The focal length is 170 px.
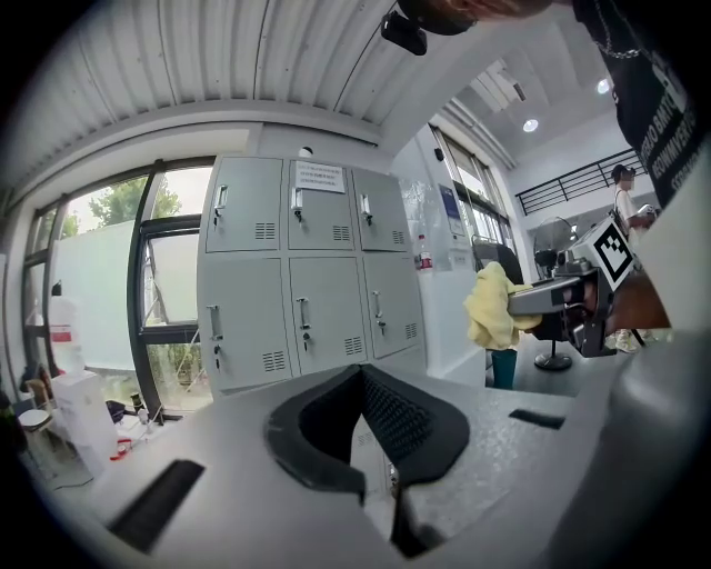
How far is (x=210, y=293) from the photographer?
436mm

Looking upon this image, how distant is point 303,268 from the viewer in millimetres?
592

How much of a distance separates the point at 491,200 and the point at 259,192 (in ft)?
16.88

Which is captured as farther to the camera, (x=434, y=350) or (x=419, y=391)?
(x=434, y=350)

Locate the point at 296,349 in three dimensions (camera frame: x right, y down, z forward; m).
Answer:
(-0.209, 0.229, 0.542)

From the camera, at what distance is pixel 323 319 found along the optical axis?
598mm

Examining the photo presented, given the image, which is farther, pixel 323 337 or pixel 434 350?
pixel 434 350

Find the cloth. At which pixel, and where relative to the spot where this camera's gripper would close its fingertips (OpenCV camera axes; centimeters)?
(489,308), offset (13.4, -2.7, 4.2)

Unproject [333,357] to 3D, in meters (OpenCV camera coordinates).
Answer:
(-0.084, 0.275, 0.592)

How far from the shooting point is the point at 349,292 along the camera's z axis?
2.140 feet

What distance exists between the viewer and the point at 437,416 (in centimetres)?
4.7

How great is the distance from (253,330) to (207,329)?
0.506ft

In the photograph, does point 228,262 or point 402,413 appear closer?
point 402,413

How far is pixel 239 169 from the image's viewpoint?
521mm

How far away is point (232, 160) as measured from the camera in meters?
0.51

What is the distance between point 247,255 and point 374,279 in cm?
49.8

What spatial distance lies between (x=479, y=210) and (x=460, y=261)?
6.973 feet

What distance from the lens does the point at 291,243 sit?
58.4 centimetres
